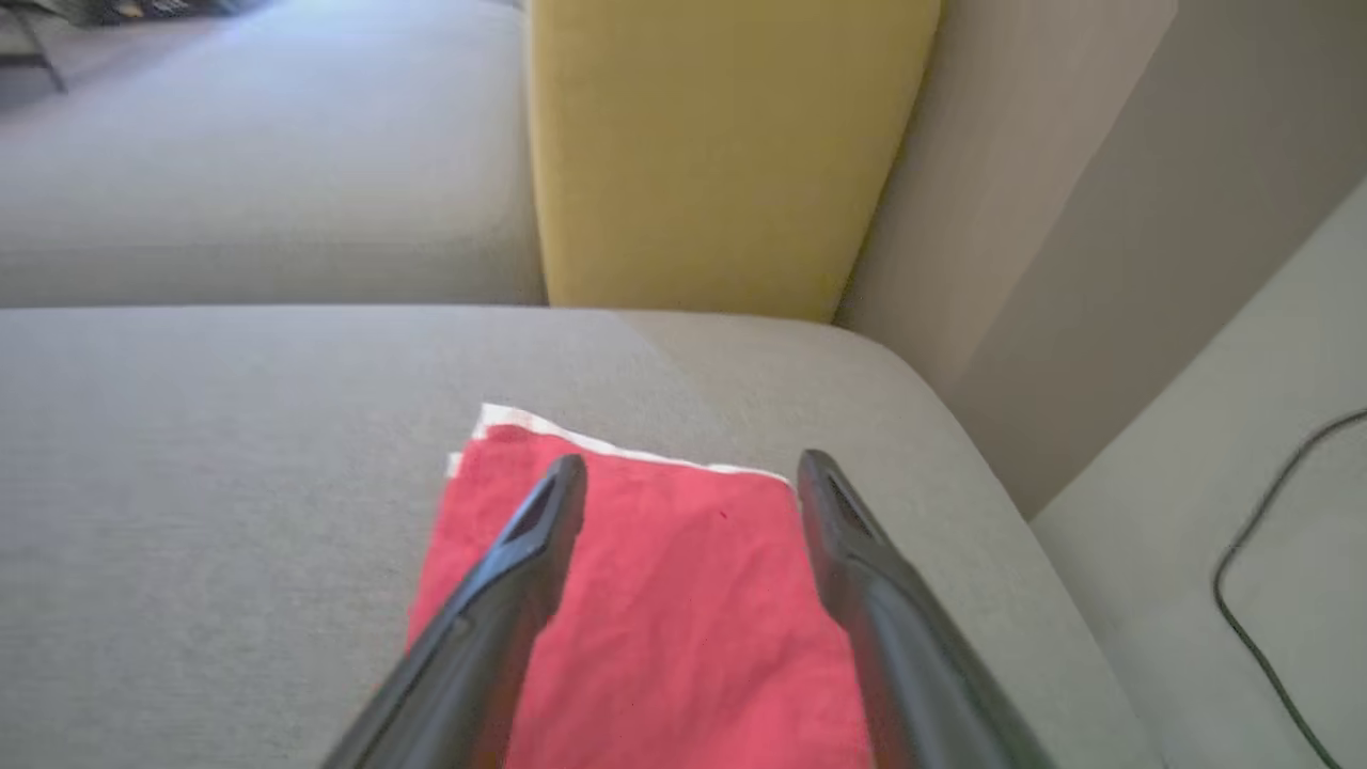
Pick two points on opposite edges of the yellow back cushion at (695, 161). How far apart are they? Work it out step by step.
Actual span: about 31.1 cm
Opposite edges: (531, 161), (896, 161)
Span in pixels = 896 - 531 = 365 px
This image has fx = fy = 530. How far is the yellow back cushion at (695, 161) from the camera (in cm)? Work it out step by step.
Distance = focal length * actual span / span in pixels = 530 * 31.1 / 365 = 45.2 cm
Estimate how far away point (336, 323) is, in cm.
33.1
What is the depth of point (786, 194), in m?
0.45
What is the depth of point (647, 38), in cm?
35.2
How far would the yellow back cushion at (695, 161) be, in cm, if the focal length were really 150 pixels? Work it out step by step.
Distance = focal length * actual span / span in pixels = 150 * 31.1 / 365 = 12.8 cm
